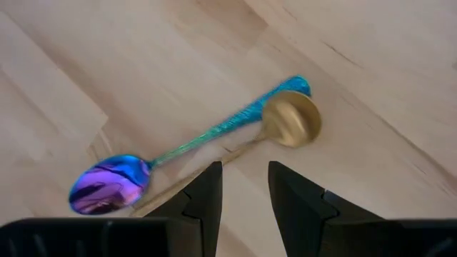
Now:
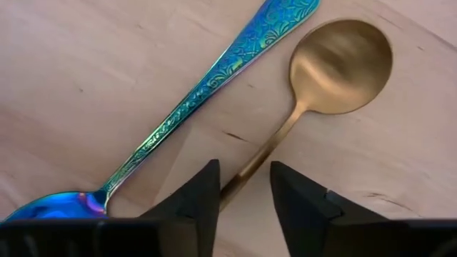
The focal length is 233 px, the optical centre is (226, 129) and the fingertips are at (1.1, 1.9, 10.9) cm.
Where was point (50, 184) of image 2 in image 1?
[127, 148]
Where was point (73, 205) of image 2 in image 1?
[135, 165]
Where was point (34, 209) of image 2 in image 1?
[115, 162]
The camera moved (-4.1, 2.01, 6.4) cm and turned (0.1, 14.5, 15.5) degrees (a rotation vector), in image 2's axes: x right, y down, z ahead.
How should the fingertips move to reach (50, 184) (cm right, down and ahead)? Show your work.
In image 1: (127, 148)
Lens distortion: small
Corrected for the turn = (127, 148) rotated by (-0.1, -14.5, -15.5) degrees = (59, 190)
Shift in x = 59 - 50 = 9 px, too small to triangulate
Estimated depth ≈ 10.5 cm
Right of the camera = (x - centre x) × depth / focal length = (50 - 226) × 10.5 / 233 = -7.9 cm
Down from the camera = (y - centre y) × depth / focal length = (184 - 129) × 10.5 / 233 = 2.5 cm
From the fingertips = (right, down, depth) - fingertips = (-7.9, 2.5, 10.5) - (1.1, 1.9, 10.9) = (-9.0, 0.6, -0.4) cm
Would the fingertips close on that exact spot? no
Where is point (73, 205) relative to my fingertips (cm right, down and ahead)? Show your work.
In image 1: (135, 165)
Lens distortion: small
Corrected for the turn = (135, 165) rotated by (-0.1, -14.5, -15.5) degrees = (74, 205)
Shift in x = 74 - 73 = 1 px, too small to triangulate
Estimated depth ≈ 9.6 cm
Right of the camera = (x - centre x) × depth / focal length = (73 - 226) × 9.6 / 233 = -6.3 cm
Down from the camera = (y - centre y) × depth / focal length = (205 - 129) × 9.6 / 233 = 3.1 cm
From the fingertips = (right, down, depth) - fingertips = (-6.3, 3.1, 9.6) - (1.1, 1.9, 10.9) = (-7.4, 1.2, -1.3) cm
Would the fingertips close on that exact spot? no
